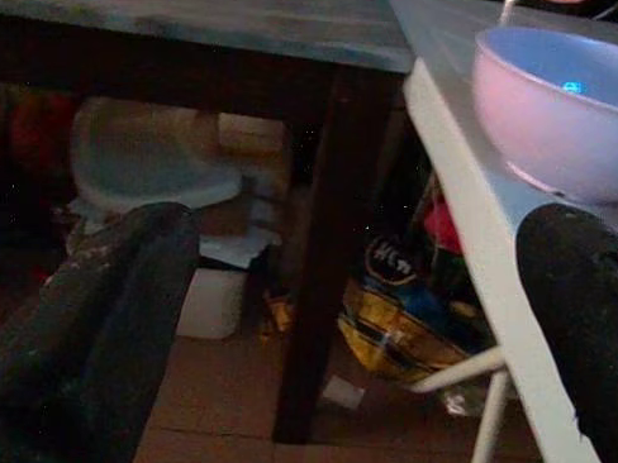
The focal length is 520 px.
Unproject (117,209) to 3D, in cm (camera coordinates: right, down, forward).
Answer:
(-31.8, -3.7, 86.3)

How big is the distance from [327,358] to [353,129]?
38.3 centimetres

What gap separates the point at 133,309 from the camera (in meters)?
0.072

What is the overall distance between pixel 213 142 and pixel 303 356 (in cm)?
47.7

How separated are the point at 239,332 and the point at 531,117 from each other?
2.795 ft

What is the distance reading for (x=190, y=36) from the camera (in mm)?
433

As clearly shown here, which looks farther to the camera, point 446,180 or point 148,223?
point 446,180

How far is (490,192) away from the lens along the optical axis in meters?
0.273

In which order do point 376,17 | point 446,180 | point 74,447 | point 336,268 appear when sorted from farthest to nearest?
point 336,268, point 376,17, point 446,180, point 74,447

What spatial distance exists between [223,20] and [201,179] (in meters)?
0.507

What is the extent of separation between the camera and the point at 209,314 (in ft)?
3.082

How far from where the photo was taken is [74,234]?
2.864ft

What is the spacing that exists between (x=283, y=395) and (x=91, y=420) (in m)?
0.774

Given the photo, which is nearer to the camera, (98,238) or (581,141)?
(98,238)

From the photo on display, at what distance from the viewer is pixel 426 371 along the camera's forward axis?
2.730 feet

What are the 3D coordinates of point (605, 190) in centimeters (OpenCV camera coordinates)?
(14.1, -1.9, 23.8)

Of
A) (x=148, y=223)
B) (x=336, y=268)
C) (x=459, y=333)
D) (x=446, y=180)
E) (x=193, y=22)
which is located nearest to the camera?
(x=148, y=223)

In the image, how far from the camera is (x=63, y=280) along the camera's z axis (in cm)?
7.0

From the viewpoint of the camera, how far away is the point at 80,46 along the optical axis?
0.451 m

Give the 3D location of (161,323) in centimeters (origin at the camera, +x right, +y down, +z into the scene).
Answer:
(-2.3, 1.5, 8.4)

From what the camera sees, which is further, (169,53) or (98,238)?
(169,53)

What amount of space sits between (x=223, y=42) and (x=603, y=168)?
12.72 inches

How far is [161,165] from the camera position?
0.941 metres
